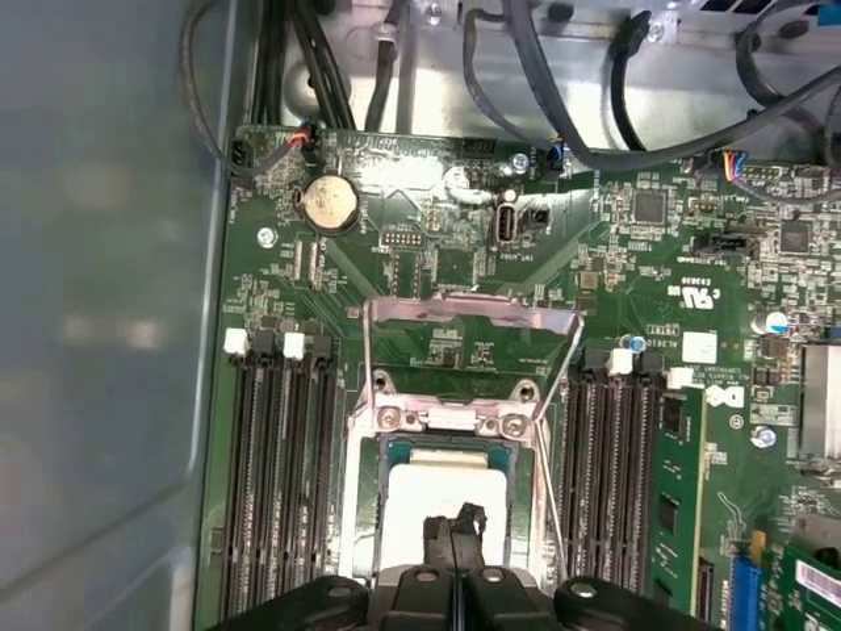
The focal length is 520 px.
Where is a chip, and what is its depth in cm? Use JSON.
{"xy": [649, 204], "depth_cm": 20.2}
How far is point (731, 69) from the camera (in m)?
0.219
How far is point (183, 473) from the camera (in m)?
0.182
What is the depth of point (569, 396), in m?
0.197
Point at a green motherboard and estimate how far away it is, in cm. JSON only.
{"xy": [635, 292], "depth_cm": 20.1}
